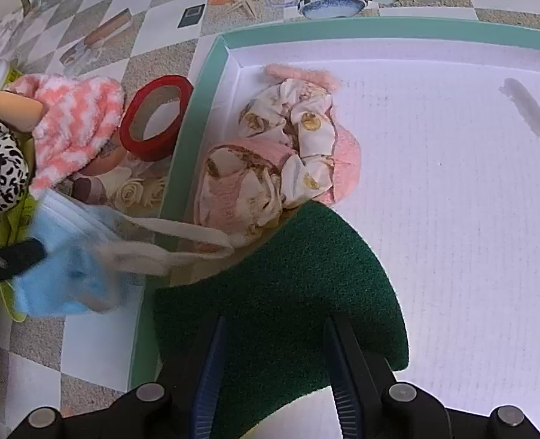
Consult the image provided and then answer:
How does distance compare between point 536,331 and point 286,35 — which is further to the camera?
point 286,35

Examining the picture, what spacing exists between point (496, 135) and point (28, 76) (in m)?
0.345

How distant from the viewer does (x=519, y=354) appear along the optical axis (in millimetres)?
125

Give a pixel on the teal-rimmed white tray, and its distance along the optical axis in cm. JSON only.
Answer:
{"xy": [444, 29], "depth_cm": 16.2}

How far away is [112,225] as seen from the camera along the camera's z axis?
179 millimetres

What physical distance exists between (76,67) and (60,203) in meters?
0.190

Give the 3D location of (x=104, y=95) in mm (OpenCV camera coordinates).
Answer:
(-115, -86, 227)

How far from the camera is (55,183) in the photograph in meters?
0.211

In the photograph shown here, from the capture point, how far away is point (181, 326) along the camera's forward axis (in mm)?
145

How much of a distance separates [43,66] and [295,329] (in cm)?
39.0

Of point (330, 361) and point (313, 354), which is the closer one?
point (330, 361)

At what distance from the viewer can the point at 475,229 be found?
0.148 m

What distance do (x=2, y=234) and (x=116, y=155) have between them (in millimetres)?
104

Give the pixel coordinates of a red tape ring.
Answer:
(153, 116)

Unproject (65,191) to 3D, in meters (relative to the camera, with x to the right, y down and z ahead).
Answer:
(-0.142, -0.020, 0.227)

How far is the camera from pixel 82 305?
0.571 ft

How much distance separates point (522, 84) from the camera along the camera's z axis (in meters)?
0.161

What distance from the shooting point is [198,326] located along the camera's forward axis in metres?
0.142

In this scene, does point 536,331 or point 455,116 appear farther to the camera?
point 455,116
